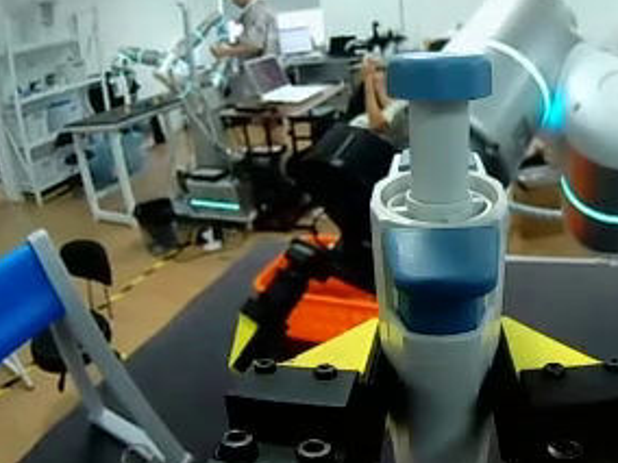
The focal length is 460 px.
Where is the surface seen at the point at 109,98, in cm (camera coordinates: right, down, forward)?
(-230.9, -133.8, 471.7)

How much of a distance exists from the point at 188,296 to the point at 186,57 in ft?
5.997

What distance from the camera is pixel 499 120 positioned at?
0.280m

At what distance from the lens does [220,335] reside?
671mm

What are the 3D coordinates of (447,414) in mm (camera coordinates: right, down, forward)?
(30, 44, 101)

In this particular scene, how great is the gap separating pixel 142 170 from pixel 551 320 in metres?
4.369

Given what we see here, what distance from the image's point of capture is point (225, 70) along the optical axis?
3.198 metres

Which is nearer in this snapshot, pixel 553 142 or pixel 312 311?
pixel 553 142

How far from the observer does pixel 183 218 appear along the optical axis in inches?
119.34

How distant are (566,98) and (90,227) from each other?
356.5 centimetres

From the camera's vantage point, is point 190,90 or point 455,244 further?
point 190,90

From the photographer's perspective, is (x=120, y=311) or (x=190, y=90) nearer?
(x=120, y=311)

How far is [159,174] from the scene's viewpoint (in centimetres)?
421.5

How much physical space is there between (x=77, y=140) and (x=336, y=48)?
3.165 metres

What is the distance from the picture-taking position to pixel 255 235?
2.785 m

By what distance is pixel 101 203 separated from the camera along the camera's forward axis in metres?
3.785

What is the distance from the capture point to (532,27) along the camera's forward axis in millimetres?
306

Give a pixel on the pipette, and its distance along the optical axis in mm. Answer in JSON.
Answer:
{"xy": [440, 359], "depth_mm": 93}
